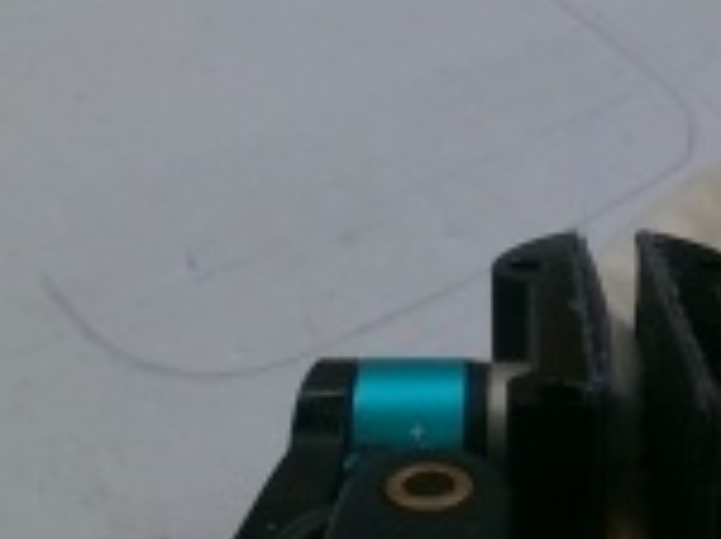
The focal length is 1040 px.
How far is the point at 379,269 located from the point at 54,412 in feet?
0.199

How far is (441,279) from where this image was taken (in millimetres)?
192

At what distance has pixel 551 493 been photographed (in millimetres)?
78

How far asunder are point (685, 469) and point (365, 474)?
0.086ft

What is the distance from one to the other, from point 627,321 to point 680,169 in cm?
13.2

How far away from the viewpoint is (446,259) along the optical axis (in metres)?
0.195

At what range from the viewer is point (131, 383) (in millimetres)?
171

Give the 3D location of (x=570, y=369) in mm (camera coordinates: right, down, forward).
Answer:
(17, 8, 81)

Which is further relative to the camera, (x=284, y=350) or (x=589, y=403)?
(x=284, y=350)

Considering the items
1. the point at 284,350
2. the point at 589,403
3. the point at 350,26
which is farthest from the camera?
the point at 350,26

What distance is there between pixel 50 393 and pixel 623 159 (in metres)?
0.125

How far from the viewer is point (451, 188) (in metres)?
0.210

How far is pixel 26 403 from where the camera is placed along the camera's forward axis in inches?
6.58

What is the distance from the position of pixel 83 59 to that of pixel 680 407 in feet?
0.588

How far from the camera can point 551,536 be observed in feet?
0.255

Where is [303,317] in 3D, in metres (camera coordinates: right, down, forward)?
(-0.009, 0.008, 0.183)

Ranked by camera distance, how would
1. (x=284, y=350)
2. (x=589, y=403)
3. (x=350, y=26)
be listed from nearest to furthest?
(x=589, y=403)
(x=284, y=350)
(x=350, y=26)

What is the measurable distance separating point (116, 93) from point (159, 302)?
2.34 inches

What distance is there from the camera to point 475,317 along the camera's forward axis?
7.30 inches

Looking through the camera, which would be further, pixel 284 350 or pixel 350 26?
pixel 350 26

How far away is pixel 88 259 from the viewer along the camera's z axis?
0.619 ft

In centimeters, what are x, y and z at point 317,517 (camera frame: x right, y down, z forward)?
(-0.3, 1.8, 7.7)
